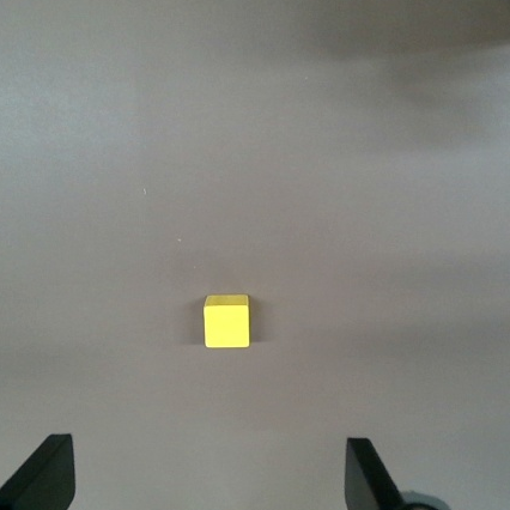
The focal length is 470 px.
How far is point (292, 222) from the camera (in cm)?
54.0
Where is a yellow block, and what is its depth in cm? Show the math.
Location: (226, 321)
Opposite edges: (225, 295), (227, 348)
Size in the image = √((227 − 225)² + (348 − 295)²) = 53 px
Actual size ≈ 6.1 cm
Depth = focal length × actual size / size in the image = 470 × 6.1 / 53 = 54.1 cm
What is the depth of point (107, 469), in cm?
62.2
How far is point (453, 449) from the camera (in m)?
0.605
